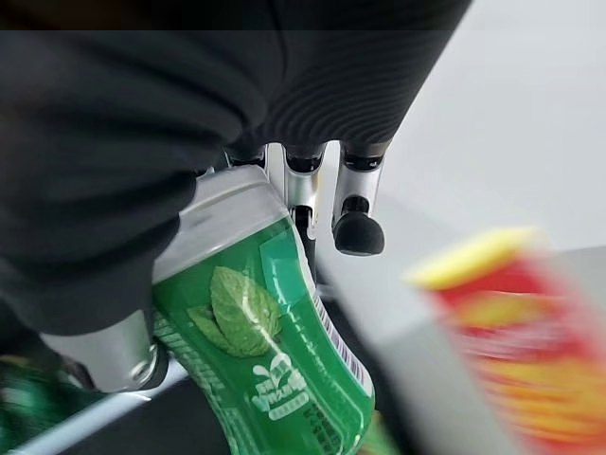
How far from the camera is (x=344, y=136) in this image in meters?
0.086

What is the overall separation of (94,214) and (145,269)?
16 millimetres

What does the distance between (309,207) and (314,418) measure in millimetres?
96

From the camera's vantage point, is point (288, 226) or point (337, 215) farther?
point (337, 215)

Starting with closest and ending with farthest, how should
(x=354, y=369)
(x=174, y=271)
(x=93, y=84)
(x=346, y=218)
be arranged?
(x=93, y=84) → (x=174, y=271) → (x=354, y=369) → (x=346, y=218)

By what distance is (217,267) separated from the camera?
0.235ft

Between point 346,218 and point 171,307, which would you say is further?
point 346,218

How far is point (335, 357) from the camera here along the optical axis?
0.088m

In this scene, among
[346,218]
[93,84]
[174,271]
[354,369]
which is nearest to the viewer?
[93,84]

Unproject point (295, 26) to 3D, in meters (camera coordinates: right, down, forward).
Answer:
(0.001, -0.033, 0.046)

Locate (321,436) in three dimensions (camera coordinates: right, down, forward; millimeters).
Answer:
(9, 52, 81)

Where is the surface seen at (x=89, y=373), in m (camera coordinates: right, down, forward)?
(-0.048, 0.031, 0.072)

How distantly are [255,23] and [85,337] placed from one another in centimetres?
6.8

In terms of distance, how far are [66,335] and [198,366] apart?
3.1cm

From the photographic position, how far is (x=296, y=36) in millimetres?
48

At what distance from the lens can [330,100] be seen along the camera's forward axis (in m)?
0.069

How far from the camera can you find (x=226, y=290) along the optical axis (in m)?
0.073

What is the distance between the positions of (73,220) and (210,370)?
0.048m

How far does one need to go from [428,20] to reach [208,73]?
36 mm

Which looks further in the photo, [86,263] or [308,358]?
[308,358]

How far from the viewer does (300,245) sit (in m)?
0.090

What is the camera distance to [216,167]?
110mm

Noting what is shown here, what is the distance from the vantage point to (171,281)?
7.3 centimetres
